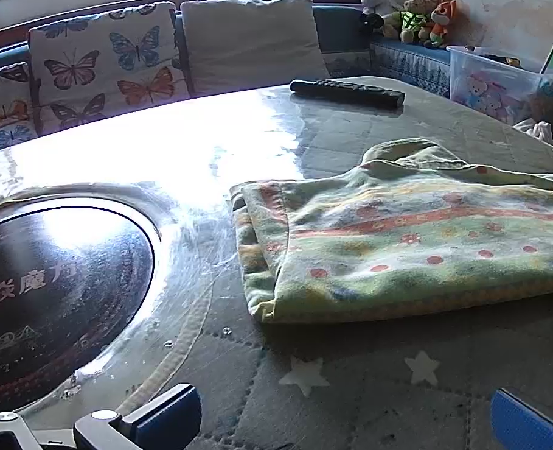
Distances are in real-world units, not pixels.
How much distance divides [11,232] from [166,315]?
0.665ft

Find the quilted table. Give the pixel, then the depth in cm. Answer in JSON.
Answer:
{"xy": [344, 437], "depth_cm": 18.0}

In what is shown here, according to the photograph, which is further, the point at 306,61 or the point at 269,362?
the point at 306,61

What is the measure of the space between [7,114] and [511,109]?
1.885 m

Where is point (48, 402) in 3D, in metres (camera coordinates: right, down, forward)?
(-0.122, 0.086, 0.201)

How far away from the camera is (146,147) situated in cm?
48.7

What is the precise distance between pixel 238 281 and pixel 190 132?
29.6 cm

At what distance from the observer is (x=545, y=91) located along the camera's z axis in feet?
4.316

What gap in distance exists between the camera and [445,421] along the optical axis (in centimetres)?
18.3

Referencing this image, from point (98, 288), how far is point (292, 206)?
0.146 m

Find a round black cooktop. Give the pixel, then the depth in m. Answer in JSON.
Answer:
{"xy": [16, 297], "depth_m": 0.275}

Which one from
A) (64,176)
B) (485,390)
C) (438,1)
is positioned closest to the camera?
(485,390)

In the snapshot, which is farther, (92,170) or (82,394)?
(92,170)

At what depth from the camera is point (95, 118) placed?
163.6cm

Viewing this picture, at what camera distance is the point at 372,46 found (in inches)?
83.78

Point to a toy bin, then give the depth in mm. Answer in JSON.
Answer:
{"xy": [502, 87], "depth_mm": 1421}

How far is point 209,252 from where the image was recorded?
0.305m

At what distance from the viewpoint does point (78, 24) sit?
1550mm

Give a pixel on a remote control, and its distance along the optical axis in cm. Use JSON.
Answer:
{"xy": [347, 94], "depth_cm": 62.9}

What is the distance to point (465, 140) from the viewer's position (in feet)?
1.645

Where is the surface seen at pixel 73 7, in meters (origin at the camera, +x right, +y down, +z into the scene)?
(-1.177, -1.237, 2.151)
